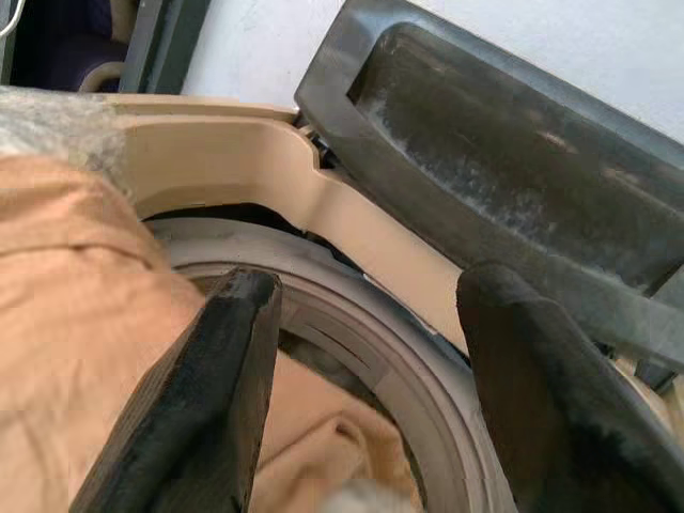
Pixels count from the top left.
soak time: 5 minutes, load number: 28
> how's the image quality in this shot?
it's a bit soft and grainy, but the main shapes are easy to make out.
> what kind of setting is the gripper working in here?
it's over the round opening of what looks like a washing machine, with cloth in it.
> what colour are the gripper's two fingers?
mostly black or dark brown
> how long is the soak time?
5 minutes
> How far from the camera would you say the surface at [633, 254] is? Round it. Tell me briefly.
Approximately 14 in.
